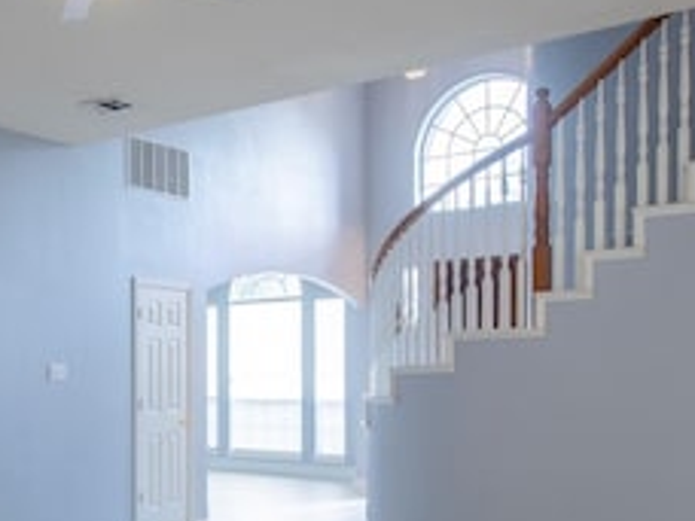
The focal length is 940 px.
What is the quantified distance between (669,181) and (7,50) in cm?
340

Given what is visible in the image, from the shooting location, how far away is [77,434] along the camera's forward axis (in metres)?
6.63

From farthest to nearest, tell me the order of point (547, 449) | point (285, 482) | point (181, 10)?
point (285, 482) > point (547, 449) > point (181, 10)

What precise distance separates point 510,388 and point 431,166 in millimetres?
6622

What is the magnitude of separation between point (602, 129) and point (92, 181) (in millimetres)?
3613

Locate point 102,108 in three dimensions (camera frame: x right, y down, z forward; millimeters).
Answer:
(-1541, -942, 5905)

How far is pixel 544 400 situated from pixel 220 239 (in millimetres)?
4113

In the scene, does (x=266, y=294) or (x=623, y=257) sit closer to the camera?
(x=623, y=257)

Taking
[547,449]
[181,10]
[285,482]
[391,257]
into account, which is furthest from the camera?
[285,482]

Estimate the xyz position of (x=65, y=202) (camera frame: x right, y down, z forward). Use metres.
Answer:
(-2.07, -0.43, 6.80)

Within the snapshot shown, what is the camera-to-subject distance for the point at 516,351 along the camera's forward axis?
5.34m

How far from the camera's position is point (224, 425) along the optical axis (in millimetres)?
12621

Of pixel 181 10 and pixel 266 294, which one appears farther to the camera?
pixel 266 294

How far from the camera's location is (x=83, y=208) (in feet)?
22.9

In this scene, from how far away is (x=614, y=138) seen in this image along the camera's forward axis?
5.51 m

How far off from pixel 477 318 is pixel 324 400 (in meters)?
6.56

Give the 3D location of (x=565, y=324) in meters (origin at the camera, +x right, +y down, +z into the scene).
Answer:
(1.09, 0.36, 5.21)

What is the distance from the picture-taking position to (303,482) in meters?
11.2

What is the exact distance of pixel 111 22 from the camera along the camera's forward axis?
4502mm

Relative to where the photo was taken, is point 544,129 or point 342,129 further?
point 342,129

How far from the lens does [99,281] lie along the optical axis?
7.03 metres

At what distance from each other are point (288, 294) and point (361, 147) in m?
2.11

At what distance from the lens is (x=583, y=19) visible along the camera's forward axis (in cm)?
490
